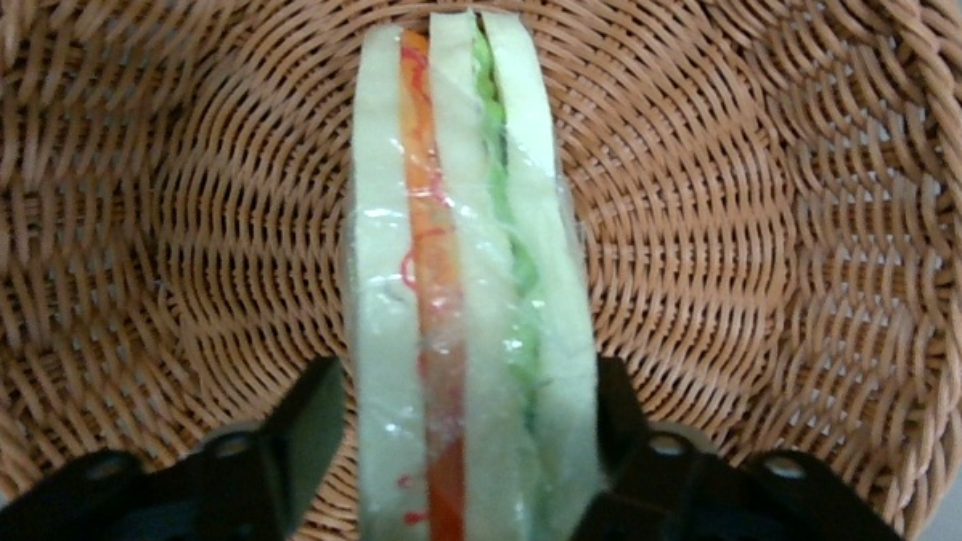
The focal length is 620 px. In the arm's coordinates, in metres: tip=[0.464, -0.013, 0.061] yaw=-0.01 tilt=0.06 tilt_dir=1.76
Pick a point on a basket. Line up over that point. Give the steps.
Basket: at (771, 114)
Going straight down, the gripper lands at: (472, 386)
Offset right in the picture ≈ 0.095 m
Offset up in the picture ≈ 0.070 m
Picture right, in the arm's axes = (cos(yaw), sin(yaw)) = (cos(-0.01), sin(-0.01)) = (1.000, -0.010)
Picture up, in the arm's axes = (-sin(yaw), cos(yaw)) = (0.010, 1.000)
Move = offset right × picture right + offset up × picture up = 0.095 × (1.000, -0.010) + 0.070 × (0.010, 1.000) = (0.096, 0.069) m
Goal = tip + move = (0.464, -0.013) + (0.096, 0.069) = (0.560, 0.056) m
Length of the move = √(0.096² + 0.069²) = 0.118 m
Lined up before the move (within 0.02 m)? 0.118 ≥ 0.02, so no
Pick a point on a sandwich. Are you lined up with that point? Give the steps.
Sandwich: at (458, 323)
Going straight down, the gripper lands at: (472, 386)
Offset right in the picture ≈ 0.001 m
Offset up in the picture ≈ 0.029 m
Picture right, in the arm's axes = (cos(yaw), sin(yaw)) = (cos(-0.01), sin(-0.01)) = (1.000, -0.010)
Picture up, in the arm's axes = (-sin(yaw), cos(yaw)) = (0.010, 1.000)
Move = offset right × picture right + offset up × picture up = 0.001 × (1.000, -0.010) + 0.029 × (0.010, 1.000) = (0.001, 0.029) m
Goal = tip + move = (0.464, -0.013) + (0.001, 0.029) = (0.465, 0.016) m
Length of the move = √(0.001² + 0.029²) = 0.029 m
Lined up (within 0.02 m)? 0.029 ≥ 0.02, so no
